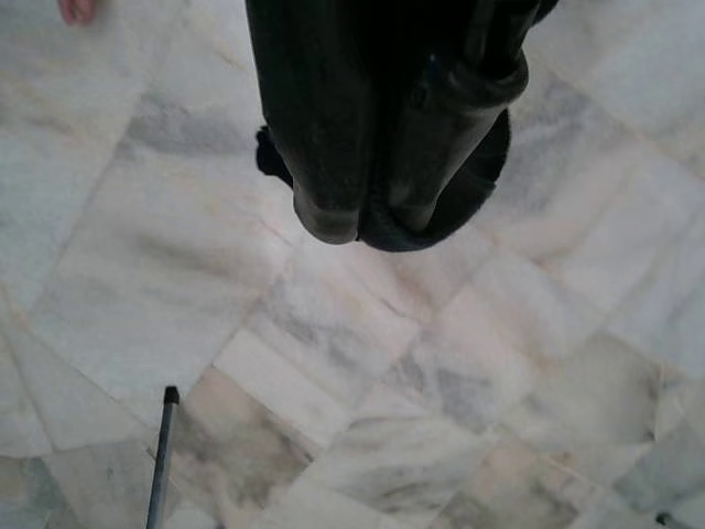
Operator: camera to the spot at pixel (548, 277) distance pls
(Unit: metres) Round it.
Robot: I'd say 0.73 metres.
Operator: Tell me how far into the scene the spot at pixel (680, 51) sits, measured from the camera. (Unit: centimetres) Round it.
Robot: 60 centimetres, roughly.
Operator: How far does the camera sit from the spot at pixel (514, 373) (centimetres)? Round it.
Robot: Around 81 centimetres.
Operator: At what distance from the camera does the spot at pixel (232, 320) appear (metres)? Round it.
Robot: That's 0.77 metres.
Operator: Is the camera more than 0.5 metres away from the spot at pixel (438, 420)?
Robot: Yes.
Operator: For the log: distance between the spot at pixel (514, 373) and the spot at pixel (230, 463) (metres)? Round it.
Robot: It comes to 0.60 metres.
